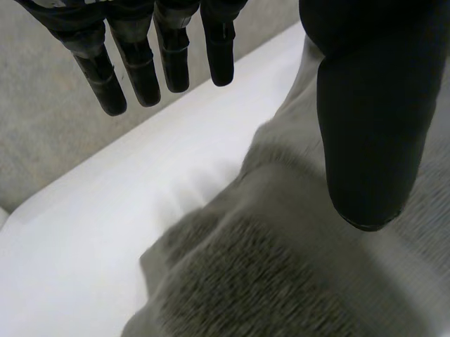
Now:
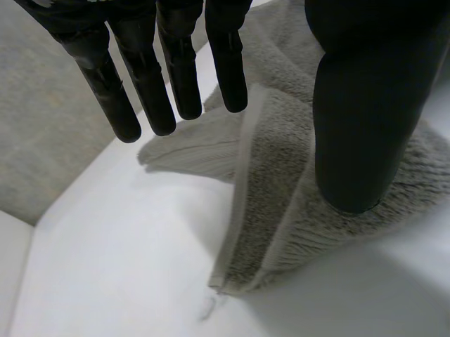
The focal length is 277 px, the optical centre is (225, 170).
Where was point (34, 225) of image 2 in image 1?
[10, 212]
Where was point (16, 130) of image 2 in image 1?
[16, 107]
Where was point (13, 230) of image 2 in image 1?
out of view
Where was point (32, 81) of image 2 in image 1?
[46, 59]
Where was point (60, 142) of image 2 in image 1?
[61, 129]
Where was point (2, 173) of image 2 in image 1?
out of view
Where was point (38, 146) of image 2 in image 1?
[35, 128]
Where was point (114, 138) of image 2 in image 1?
[120, 138]
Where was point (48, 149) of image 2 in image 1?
[45, 134]
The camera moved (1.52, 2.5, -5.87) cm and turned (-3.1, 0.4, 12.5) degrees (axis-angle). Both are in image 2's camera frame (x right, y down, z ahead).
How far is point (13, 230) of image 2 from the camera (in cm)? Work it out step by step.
In image 1: out of view, so can't triangulate
Depth by eye ~ 56.0 cm
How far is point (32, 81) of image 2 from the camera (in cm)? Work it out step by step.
In image 1: (46, 59)
Lens distortion: small
With the camera's turn undone = (46, 59) rotated by (3.1, -0.4, -12.5) degrees = (18, 84)
Disparity in x = 18 - 32 = -14 px
Pixels from centre = 18 - 225 = -207 px
Depth = (focal length * move right - pixels from centre * move ahead) / disparity = (277 * 1.52 - (-207) * (-5.87)) / (-14) = (421.04 - 1215.09) / (-14) = -794.05 / (-14) = 56.7 cm
